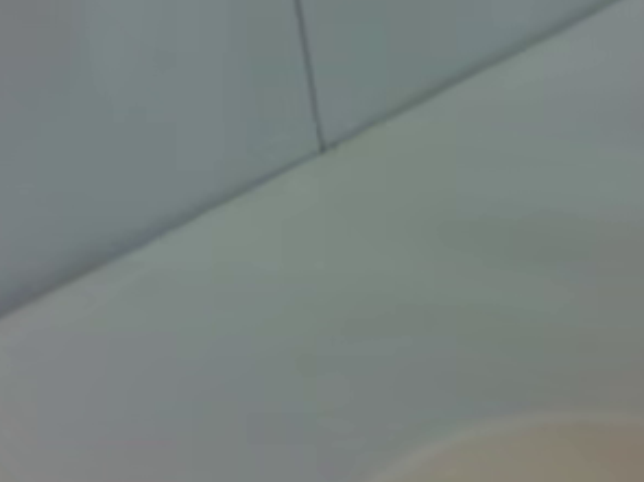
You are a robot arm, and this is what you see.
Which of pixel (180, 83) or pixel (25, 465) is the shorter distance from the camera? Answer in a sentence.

Pixel (180, 83) and pixel (25, 465) differ in depth, and the closer of them is pixel (25, 465).

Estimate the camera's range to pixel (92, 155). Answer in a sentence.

From the lens, pixel (92, 155) is about 560 millimetres away.

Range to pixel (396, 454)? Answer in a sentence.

The distance between the lens and pixel (396, 454) is 380 millimetres.

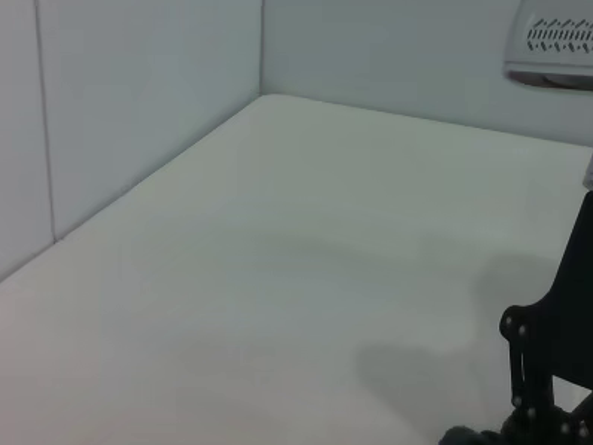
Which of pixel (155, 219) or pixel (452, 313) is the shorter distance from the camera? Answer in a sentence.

Pixel (155, 219) and pixel (452, 313) differ in depth, and the closer of them is pixel (452, 313).

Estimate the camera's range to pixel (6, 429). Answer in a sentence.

From the lens, pixel (6, 429) is about 512 millimetres away.

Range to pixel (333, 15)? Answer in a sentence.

The distance between the lens and pixel (333, 15) is 951 millimetres.

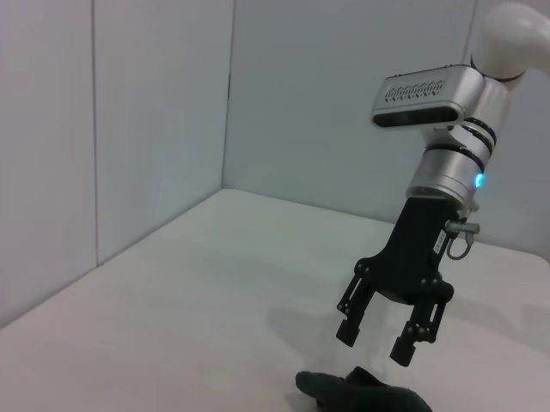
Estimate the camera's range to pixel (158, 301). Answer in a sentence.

From the lens, pixel (158, 301) is about 636 millimetres away.

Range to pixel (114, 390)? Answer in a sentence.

The distance between the lens and pixel (114, 390) is 490 millimetres.

